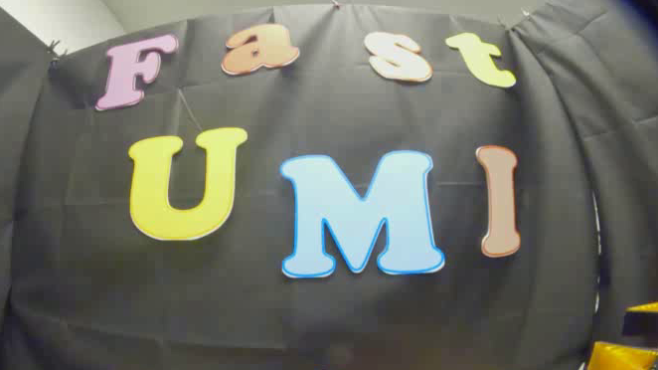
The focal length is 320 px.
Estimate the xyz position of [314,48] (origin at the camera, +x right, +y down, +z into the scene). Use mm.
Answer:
(-15, -538, 1020)

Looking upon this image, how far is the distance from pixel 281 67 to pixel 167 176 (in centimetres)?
54.5

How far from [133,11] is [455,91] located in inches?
122.01

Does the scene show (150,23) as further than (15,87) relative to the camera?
Yes

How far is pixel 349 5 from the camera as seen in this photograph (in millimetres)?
1131

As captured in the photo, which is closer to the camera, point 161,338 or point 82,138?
point 161,338

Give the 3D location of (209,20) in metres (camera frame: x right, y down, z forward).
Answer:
(-0.430, -0.822, 1.129)

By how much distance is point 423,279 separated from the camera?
0.716 m

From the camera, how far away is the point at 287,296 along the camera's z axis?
2.271 feet

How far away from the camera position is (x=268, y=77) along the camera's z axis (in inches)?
38.04

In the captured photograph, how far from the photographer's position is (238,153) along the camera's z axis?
0.847 meters

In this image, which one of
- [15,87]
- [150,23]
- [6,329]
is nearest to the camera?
[6,329]

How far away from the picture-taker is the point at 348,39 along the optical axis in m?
1.035

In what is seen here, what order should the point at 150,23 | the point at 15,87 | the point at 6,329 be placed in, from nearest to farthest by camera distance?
1. the point at 6,329
2. the point at 15,87
3. the point at 150,23

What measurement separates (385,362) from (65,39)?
2.795 m

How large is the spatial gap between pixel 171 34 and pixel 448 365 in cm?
160.9

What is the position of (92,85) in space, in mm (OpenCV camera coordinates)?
(-885, -514, 967)

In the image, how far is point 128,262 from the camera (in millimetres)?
699

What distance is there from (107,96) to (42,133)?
325 mm

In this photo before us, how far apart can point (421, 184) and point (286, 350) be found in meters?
0.568

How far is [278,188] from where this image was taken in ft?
2.632

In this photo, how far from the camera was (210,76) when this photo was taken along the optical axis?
0.979 meters

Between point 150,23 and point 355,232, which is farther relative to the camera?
point 150,23
